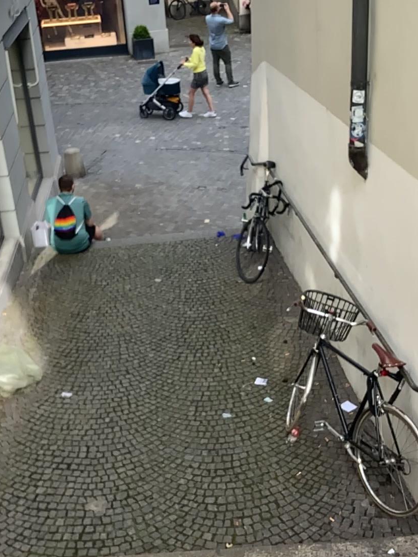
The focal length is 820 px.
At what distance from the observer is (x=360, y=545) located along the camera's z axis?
14.8 feet

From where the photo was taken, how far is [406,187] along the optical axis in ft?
15.2

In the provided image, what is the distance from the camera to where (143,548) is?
4.85 m

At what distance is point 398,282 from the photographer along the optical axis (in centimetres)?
489

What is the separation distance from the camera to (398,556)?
4.26 m

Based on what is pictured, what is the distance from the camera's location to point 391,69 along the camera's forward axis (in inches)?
185

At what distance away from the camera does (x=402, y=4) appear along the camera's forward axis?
442 centimetres
